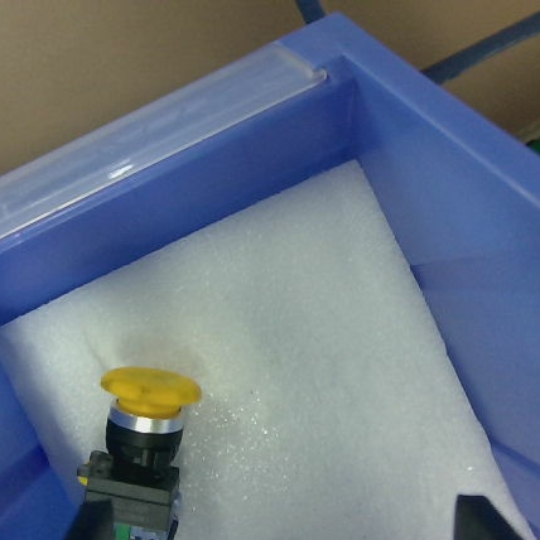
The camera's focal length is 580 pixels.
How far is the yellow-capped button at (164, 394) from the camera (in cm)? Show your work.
True span ≈ 3.5 cm
Edge pixels: (103, 388), (199, 398)
Span in pixels = √((199 − 103)² + (398 − 388)²) = 97 px
Depth = focal length × true span / span in pixels = 580 × 3.5 / 97 = 20.9 cm
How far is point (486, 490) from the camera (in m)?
0.24
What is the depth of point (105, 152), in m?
0.20
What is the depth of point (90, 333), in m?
0.24
